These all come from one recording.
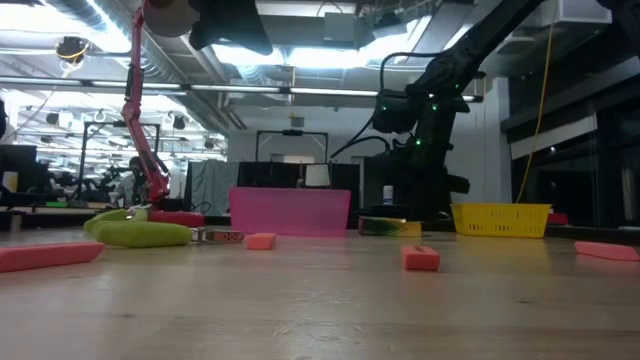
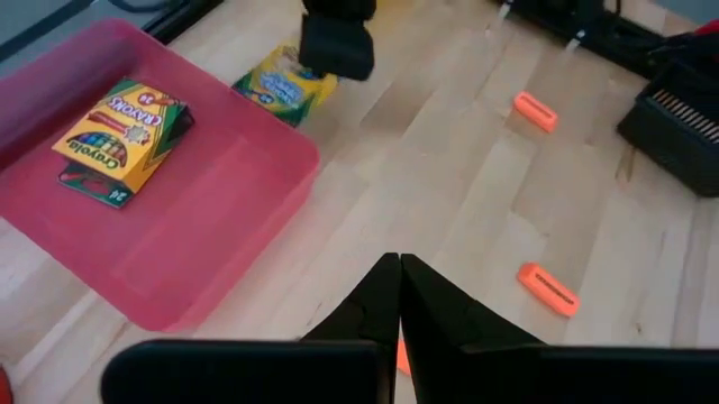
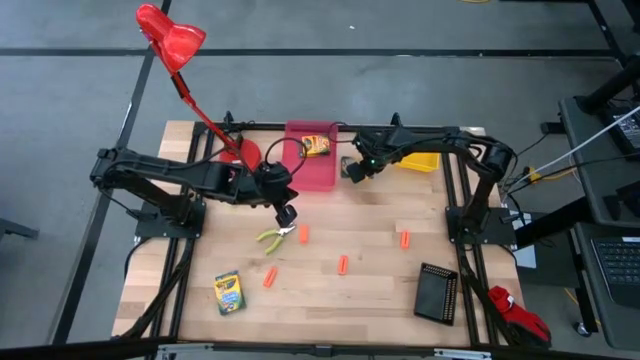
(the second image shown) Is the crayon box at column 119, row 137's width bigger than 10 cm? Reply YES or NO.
NO
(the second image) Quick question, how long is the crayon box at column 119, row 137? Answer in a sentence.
It's 12.2 cm long.
